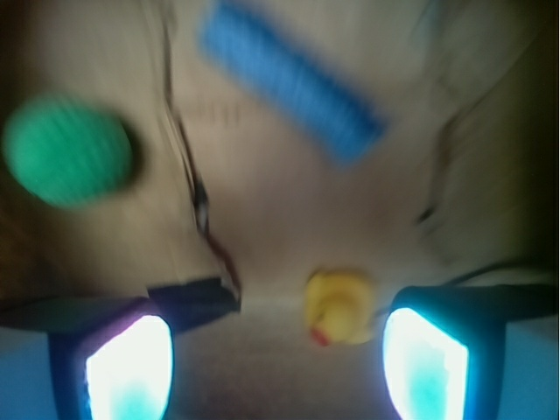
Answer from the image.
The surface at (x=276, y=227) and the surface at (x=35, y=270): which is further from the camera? the surface at (x=35, y=270)
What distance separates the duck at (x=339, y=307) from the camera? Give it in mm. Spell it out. one hundred forty-nine millimetres
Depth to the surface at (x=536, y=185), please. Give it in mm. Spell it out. one hundred eighteen millimetres
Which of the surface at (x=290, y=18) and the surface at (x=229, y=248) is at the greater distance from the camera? the surface at (x=229, y=248)
